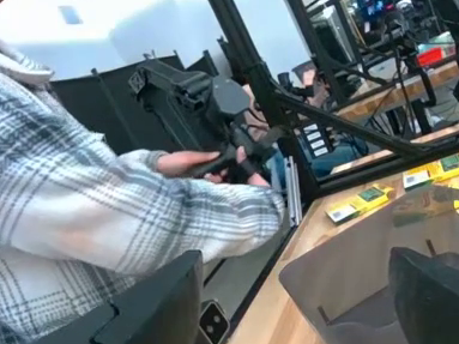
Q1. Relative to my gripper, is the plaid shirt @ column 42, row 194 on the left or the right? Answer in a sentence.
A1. Aligning the TCP with the plaid shirt @ column 42, row 194 requires a shift to the left.

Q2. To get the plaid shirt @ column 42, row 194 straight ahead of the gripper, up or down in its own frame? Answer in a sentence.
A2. In gripper coordinates, pointing straight at the plaid shirt @ column 42, row 194 requires the gripper to move down.

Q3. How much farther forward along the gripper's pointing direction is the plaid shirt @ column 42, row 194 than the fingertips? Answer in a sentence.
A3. In the gripper's forward direction, the gap from the tips to the plaid shirt @ column 42, row 194 measures 9.7 inches.

